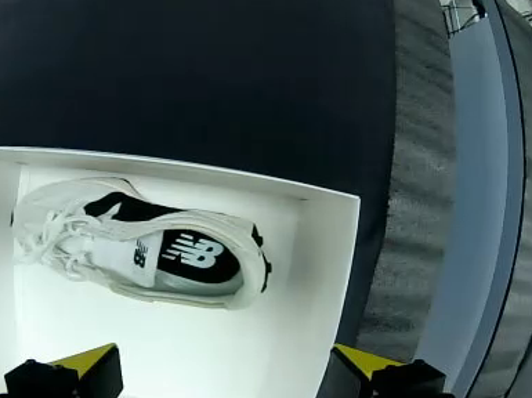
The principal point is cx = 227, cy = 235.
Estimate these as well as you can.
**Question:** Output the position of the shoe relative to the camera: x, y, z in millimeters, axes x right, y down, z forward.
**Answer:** (-117, -7, 243)

